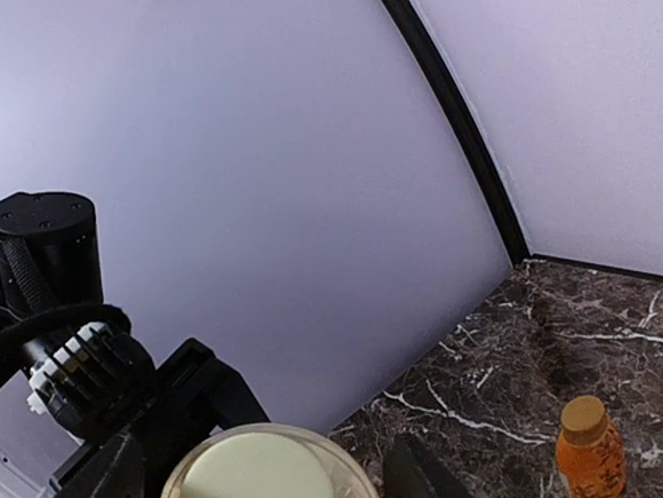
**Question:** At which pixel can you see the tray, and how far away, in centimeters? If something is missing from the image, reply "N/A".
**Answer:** N/A

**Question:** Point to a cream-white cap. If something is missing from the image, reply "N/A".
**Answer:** (256, 491)

